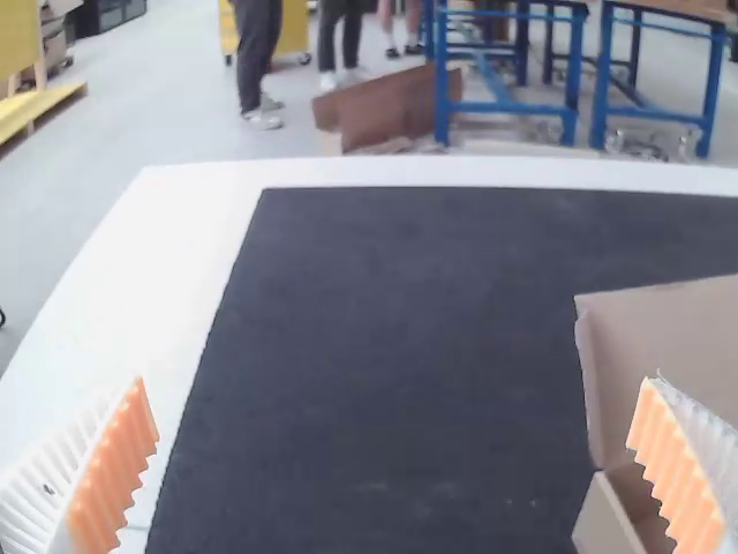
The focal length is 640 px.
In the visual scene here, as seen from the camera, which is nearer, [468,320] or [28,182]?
[468,320]

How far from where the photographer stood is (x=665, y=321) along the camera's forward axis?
16.28 inches

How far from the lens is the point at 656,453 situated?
0.370 feet

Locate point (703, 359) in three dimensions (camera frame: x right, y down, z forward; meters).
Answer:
(0.222, 0.051, 0.410)

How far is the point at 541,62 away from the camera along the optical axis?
4411 mm

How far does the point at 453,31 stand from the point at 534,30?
28.24 inches

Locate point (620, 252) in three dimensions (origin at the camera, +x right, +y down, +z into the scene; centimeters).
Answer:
(29.5, -4.8, 79.7)

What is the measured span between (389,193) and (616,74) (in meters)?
3.595

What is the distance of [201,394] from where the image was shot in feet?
1.879

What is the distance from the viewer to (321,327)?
0.662m

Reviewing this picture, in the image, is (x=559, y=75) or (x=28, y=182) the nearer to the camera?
(x=28, y=182)

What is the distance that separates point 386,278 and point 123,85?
471.1 centimetres

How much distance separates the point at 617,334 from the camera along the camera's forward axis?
0.405 m

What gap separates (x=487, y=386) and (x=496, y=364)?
0.034 metres

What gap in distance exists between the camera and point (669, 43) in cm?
583.4

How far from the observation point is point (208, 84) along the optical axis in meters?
4.335

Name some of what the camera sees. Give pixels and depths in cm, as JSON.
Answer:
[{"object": "box", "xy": [657, 335], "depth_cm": 41.0}]

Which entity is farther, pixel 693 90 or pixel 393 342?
pixel 693 90
